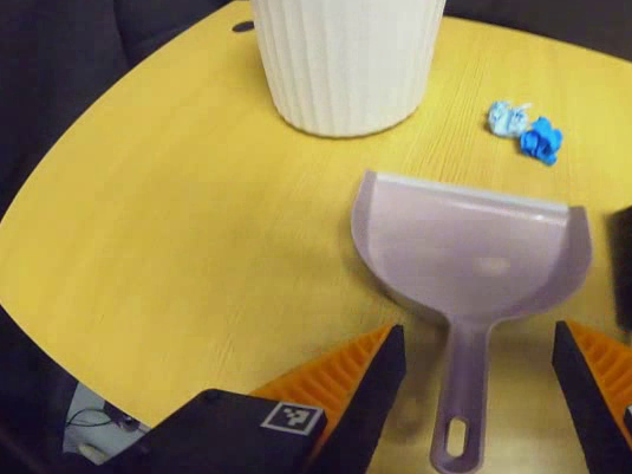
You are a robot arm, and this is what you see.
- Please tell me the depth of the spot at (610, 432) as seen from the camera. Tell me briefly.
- The estimated depth of the spot at (610, 432) from the camera is 0.062 m.
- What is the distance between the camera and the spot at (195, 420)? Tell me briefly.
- The spot at (195, 420) appears at a camera distance of 0.087 m.
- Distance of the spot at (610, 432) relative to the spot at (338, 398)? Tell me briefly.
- The spot at (338, 398) and the spot at (610, 432) are 0.075 m apart.
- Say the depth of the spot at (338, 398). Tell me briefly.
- The camera sees the spot at (338, 398) at a depth of 0.102 m.
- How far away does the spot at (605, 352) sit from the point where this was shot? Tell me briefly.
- The spot at (605, 352) is at a depth of 0.093 m.
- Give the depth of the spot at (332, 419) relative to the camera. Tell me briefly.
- Relative to the camera, the spot at (332, 419) sits at a depth of 0.091 m.
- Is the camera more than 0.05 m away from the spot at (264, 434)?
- yep
